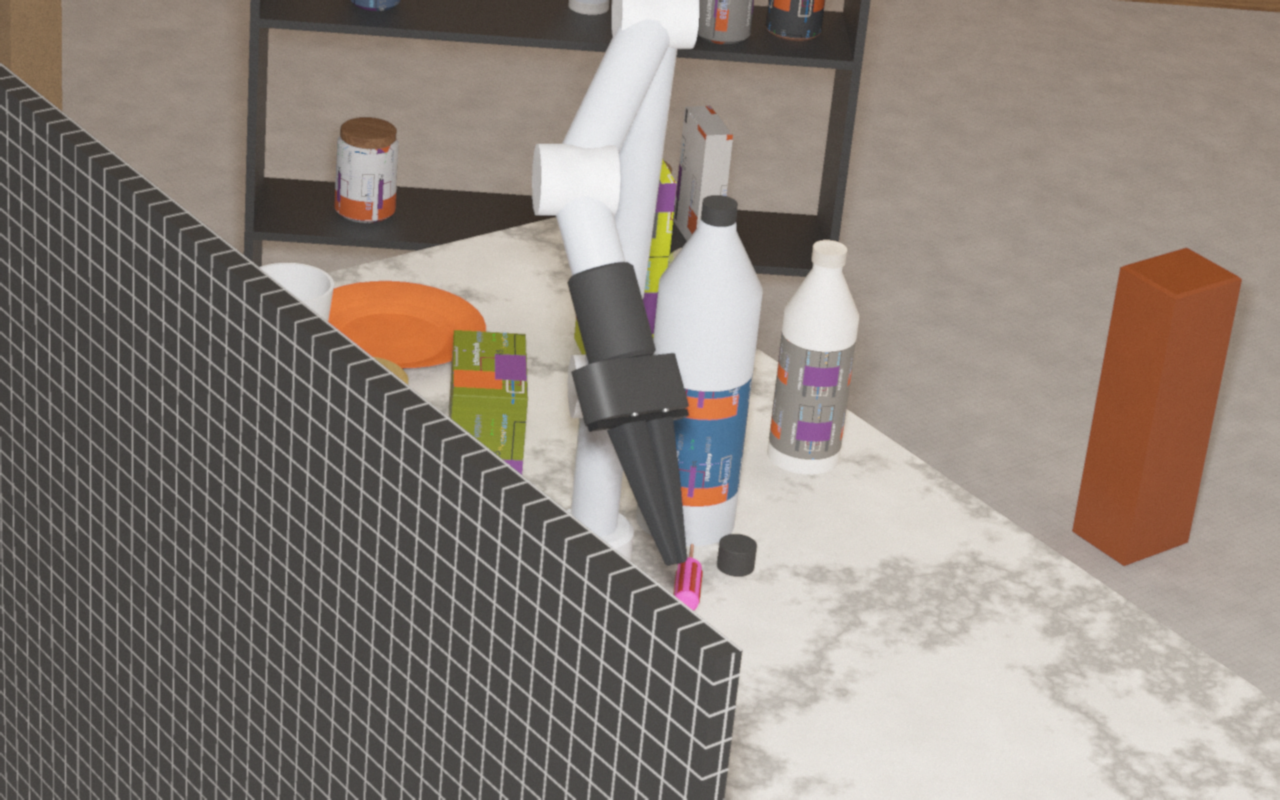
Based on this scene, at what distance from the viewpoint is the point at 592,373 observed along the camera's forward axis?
2197mm

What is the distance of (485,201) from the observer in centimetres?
416.8

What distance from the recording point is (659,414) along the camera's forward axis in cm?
224.4

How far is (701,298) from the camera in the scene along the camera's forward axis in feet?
8.345

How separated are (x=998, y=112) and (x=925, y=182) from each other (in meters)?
0.358

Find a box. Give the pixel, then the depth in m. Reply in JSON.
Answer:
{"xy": [491, 391], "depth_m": 2.698}

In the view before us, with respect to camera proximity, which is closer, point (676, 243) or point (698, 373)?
point (698, 373)

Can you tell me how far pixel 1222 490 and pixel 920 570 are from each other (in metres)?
1.728

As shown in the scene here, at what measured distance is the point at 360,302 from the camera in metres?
2.977

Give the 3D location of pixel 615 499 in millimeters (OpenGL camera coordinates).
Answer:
(-21, -84, -2580)

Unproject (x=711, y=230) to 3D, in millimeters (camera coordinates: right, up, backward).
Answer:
(60, 141, -2540)

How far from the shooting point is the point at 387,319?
296.6 centimetres

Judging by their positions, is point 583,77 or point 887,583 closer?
point 887,583

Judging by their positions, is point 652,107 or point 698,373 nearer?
point 652,107

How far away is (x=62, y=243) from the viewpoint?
92.62 inches

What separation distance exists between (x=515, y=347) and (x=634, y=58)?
54.8 centimetres

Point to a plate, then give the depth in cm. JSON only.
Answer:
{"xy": [402, 320], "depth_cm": 296.7}

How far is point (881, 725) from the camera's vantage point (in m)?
2.443

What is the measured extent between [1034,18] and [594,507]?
342.7 centimetres
